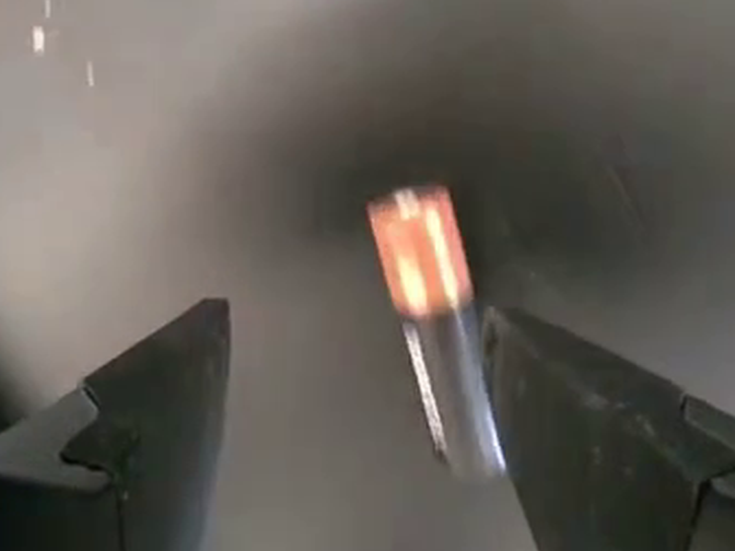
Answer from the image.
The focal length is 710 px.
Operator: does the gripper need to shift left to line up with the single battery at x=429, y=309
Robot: Nope
